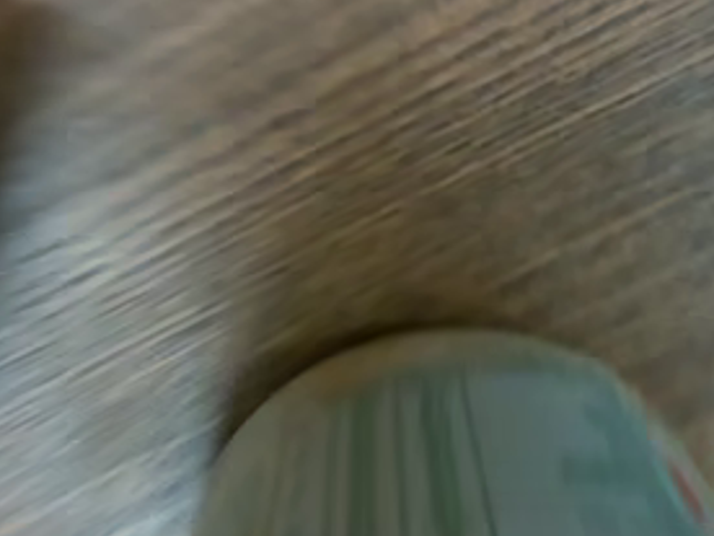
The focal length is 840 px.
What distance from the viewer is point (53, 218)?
0.102 m

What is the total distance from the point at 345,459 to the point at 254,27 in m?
0.047

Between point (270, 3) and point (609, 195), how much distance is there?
4.4 centimetres

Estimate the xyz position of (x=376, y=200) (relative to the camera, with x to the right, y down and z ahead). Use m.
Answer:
(0.003, -0.008, 0.100)

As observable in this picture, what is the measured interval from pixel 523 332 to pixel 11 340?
0.206 feet

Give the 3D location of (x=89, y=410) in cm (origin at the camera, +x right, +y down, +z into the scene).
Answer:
(-3.3, 1.8, 11.1)

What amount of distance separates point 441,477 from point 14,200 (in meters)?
0.059

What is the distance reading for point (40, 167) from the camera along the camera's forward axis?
3.94 inches

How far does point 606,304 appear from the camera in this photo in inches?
4.11

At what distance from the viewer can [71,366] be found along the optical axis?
0.109 m

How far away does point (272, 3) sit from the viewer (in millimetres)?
93

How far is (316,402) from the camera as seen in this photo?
9.8 cm

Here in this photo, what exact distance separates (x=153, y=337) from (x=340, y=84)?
0.039 meters

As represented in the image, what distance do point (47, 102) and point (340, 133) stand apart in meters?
0.032

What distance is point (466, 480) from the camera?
75 millimetres

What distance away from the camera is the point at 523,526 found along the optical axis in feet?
0.225

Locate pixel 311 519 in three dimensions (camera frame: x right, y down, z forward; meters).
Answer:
(-0.004, 0.023, 0.076)

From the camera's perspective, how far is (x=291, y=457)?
0.090 metres
